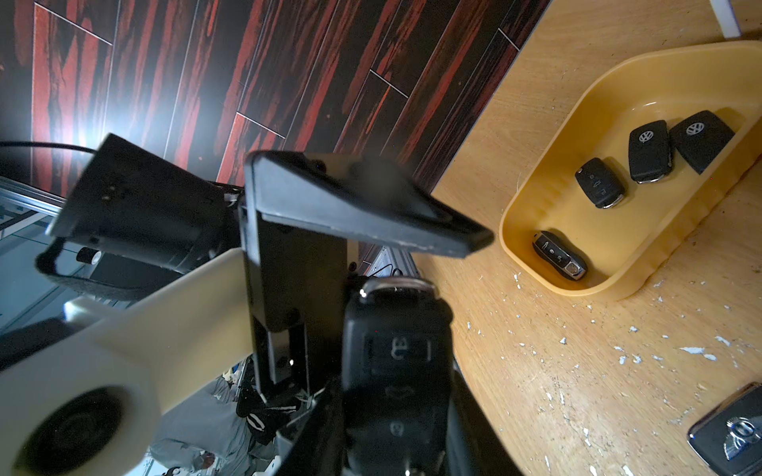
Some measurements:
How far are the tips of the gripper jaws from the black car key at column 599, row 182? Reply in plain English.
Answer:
36.0 cm.
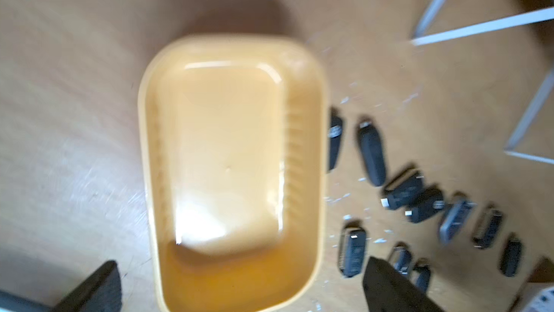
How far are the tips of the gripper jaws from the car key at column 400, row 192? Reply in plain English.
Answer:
34.9 cm.
